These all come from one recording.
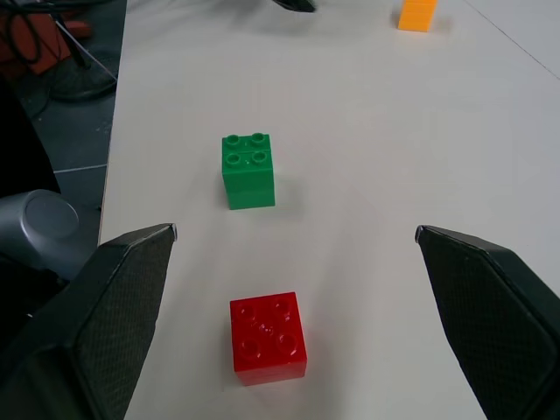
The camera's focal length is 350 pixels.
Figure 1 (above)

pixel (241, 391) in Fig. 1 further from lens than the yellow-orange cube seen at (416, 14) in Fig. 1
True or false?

False.

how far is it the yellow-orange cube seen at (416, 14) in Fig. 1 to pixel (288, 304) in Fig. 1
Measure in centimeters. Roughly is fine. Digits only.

33

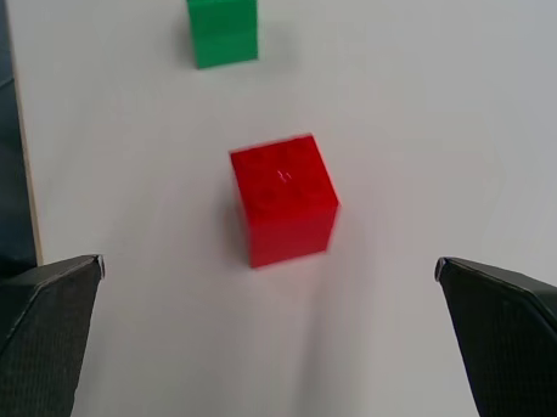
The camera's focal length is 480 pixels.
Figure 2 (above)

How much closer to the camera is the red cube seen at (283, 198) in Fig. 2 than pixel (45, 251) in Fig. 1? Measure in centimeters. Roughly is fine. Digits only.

20

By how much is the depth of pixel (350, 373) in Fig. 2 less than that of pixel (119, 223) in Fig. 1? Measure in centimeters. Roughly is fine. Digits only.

6

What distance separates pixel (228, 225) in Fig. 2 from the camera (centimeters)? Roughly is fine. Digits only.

19

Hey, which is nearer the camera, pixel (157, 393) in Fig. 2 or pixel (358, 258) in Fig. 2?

pixel (157, 393) in Fig. 2

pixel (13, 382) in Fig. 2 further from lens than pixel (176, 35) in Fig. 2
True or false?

False.

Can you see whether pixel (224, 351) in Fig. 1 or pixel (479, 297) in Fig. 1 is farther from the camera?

pixel (224, 351) in Fig. 1

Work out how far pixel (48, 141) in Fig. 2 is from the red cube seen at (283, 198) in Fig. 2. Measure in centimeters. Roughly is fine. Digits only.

12

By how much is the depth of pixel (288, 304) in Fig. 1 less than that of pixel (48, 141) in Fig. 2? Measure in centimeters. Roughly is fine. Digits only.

6

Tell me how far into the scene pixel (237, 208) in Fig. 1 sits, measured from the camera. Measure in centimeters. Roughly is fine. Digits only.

22

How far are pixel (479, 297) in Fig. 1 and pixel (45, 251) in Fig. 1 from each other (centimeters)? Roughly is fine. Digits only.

39

